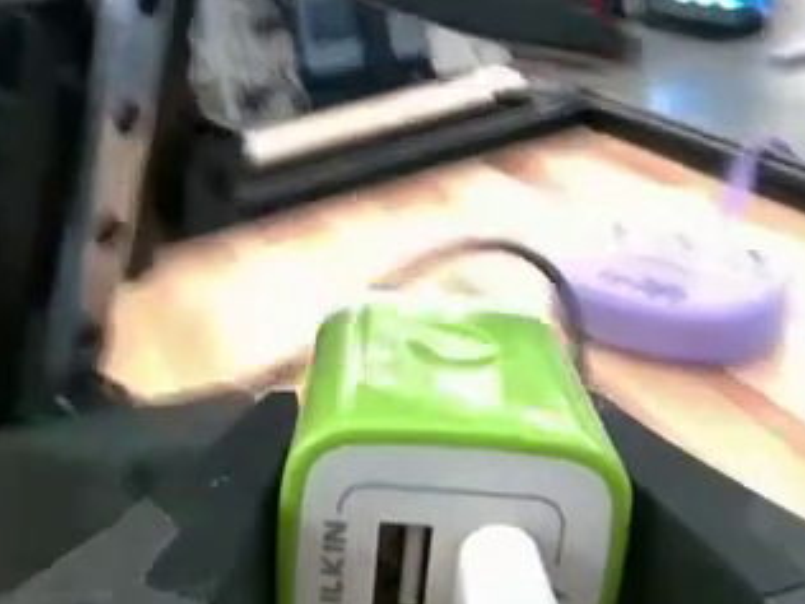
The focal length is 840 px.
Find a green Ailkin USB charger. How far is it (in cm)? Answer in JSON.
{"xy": [449, 434], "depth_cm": 7.0}
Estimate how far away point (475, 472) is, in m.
0.070
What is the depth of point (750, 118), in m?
2.382
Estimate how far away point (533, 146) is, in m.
0.614
